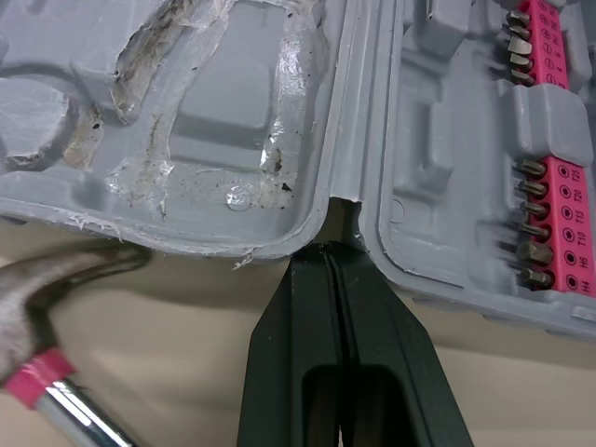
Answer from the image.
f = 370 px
Depth reading at the surface at (205,114) in cm?
around 10.4 centimetres
Given the surface at (574,135) and the surface at (114,290), return the one closer to the camera.
the surface at (114,290)
What's the z-distance of the surface at (271,115) from the camera in cm?
around 10.8 centimetres
